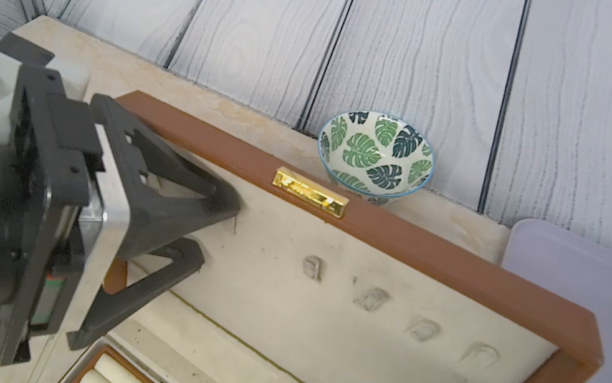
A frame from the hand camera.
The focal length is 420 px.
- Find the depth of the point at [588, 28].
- 418 millimeters
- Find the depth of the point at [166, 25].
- 569 millimeters
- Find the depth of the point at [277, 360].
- 247 millimeters
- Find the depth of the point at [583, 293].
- 446 millimeters
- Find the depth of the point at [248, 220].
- 207 millimeters
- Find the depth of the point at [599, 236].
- 470 millimeters
